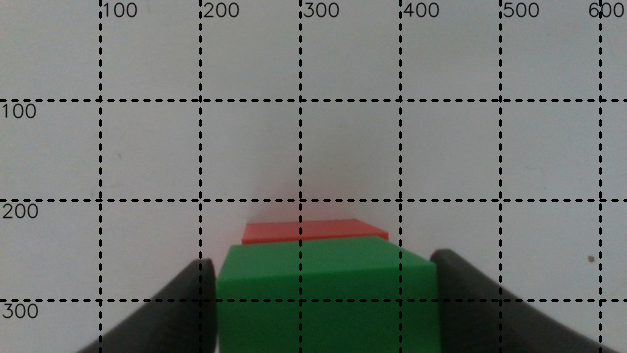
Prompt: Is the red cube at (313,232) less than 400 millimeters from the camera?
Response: yes

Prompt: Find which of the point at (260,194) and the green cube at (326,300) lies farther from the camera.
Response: Looks like the point at (260,194).

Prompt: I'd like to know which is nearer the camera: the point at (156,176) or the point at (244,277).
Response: Going with the point at (244,277).

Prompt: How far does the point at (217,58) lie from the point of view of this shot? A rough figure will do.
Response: Estimated at 193 millimeters.

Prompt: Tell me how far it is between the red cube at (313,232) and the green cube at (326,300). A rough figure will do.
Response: It's about 76 millimeters.

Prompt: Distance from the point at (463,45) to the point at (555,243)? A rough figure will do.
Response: Roughly 102 millimeters in a straight line.

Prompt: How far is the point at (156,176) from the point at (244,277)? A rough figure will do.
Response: About 104 millimeters, straight-line.

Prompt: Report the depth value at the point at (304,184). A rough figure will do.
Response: I'd estimate 197 millimeters.

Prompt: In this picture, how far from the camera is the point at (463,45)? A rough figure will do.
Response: It's 205 millimeters away.

